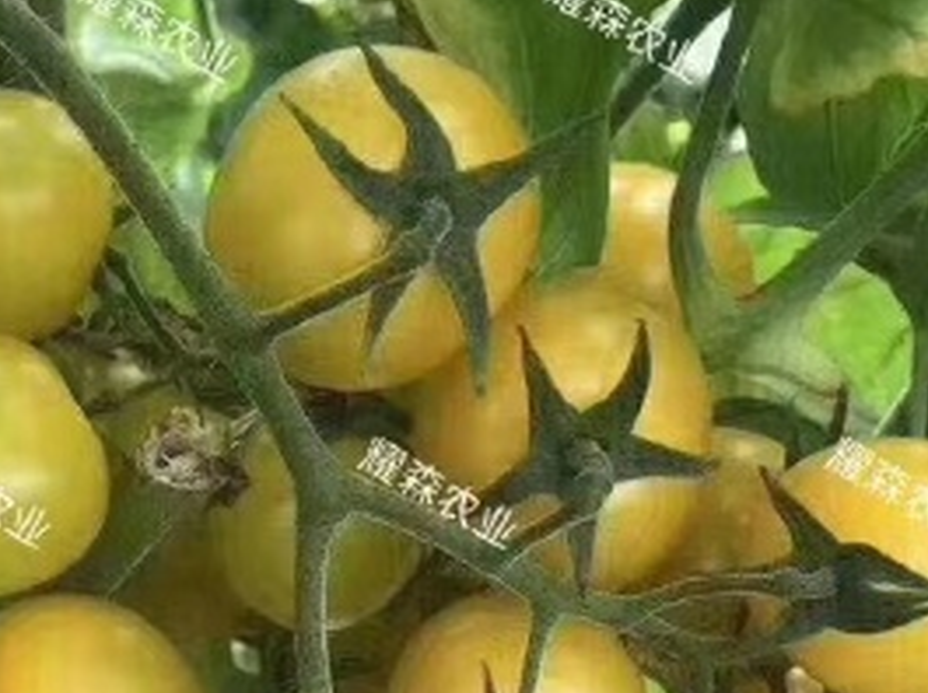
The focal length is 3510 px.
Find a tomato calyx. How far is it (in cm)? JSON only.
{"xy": [414, 215], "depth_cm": 28.7}
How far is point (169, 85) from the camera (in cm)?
40.9
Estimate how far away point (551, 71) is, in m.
0.354
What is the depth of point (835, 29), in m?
0.304
